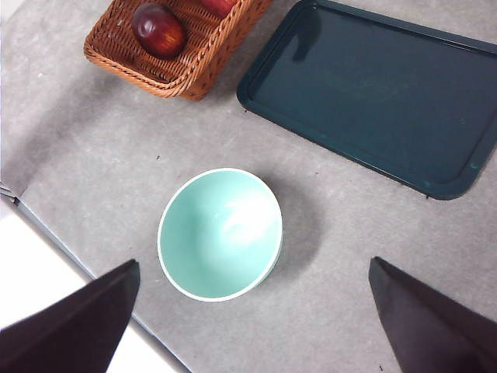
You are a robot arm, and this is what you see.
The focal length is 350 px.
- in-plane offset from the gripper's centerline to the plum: 11.6 centimetres left, 9.4 centimetres up
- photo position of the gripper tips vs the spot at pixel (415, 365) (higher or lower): higher
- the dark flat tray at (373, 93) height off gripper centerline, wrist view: 2.9 centimetres up
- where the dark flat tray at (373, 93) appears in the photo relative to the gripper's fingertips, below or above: above
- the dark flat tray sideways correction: 12.3 centimetres right
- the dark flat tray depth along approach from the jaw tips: 27.2 centimetres
